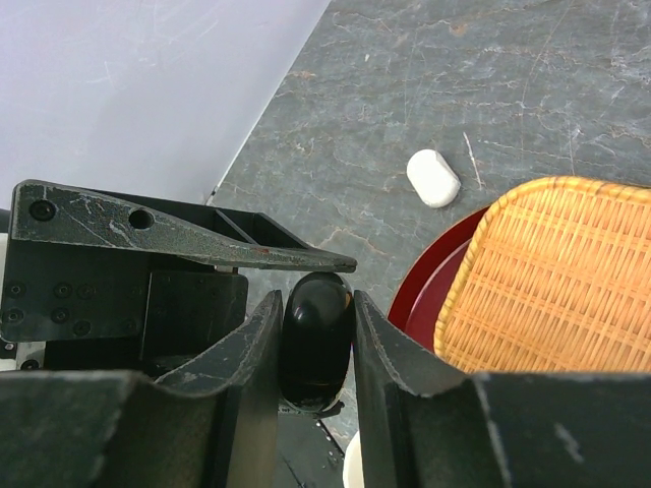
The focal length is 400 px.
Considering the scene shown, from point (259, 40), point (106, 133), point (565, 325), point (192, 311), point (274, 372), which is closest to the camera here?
point (274, 372)

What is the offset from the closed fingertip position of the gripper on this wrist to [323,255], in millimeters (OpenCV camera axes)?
(2, -17, -5)

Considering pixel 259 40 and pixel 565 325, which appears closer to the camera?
pixel 565 325

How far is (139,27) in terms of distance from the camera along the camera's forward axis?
0.560m

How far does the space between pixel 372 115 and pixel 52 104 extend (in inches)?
17.50

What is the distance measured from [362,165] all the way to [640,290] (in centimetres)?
30.2

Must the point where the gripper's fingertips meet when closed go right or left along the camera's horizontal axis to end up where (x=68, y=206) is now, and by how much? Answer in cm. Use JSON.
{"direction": "left", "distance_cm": 9.0}

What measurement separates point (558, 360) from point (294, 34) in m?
0.641

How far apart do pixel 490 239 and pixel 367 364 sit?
0.933ft

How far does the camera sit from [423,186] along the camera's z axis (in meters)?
0.397

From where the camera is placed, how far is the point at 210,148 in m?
0.711

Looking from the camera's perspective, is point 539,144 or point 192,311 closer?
point 192,311

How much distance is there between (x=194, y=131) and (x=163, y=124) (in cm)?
5.3

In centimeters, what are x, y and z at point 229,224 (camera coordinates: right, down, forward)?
(-4.2, -0.9, 17.9)

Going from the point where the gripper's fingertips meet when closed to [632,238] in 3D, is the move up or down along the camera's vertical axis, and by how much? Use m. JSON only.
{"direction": "up", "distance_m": 0.025}

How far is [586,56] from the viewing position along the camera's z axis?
351 millimetres

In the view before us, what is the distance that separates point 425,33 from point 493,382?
52.9 centimetres

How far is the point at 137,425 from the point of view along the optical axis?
0.033m

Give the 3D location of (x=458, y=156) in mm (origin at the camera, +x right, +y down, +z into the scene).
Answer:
(138, -91, 406)

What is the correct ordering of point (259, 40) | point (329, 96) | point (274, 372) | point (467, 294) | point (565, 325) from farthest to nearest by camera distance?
point (259, 40) > point (329, 96) > point (467, 294) > point (565, 325) > point (274, 372)

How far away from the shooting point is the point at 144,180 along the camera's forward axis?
2.223ft

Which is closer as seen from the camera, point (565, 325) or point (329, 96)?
point (565, 325)

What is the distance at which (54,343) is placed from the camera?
16.3 cm

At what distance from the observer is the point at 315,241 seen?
50.0cm

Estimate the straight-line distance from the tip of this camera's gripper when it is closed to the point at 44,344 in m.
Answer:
0.114

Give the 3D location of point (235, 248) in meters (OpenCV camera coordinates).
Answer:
(-0.032, 0.001, 0.146)

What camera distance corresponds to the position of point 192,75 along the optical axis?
632 millimetres
